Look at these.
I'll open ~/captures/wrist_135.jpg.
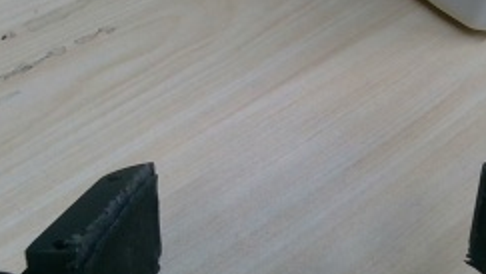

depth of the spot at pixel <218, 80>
7.2 inches

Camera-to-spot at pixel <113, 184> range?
3.4 inches

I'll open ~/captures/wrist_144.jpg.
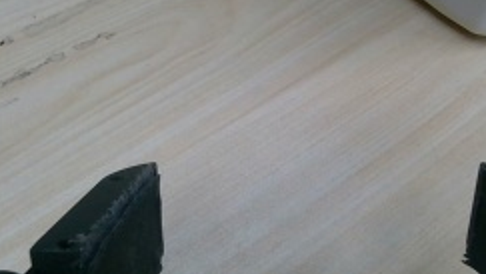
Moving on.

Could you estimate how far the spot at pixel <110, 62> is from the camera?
7.7 inches

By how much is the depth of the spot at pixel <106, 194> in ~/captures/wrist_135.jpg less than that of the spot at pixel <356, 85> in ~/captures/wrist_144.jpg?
3.7 inches

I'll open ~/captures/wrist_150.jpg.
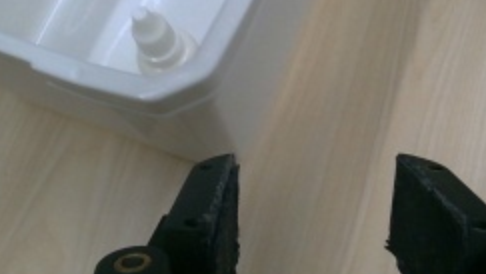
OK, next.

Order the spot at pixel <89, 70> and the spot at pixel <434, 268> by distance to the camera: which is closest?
the spot at pixel <434, 268>

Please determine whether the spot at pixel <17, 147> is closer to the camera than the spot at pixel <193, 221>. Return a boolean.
false

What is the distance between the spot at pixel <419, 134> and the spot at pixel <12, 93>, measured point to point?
9.9 inches

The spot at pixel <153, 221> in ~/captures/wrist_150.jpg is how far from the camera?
9.8 inches

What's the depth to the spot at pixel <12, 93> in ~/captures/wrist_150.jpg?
11.3 inches

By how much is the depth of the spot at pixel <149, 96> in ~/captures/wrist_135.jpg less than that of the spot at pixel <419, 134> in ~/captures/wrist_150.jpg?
2.4 inches

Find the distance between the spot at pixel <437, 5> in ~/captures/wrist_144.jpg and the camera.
7.4 inches

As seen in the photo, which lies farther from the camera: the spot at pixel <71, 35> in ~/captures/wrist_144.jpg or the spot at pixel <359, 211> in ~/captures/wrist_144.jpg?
the spot at pixel <71, 35> in ~/captures/wrist_144.jpg

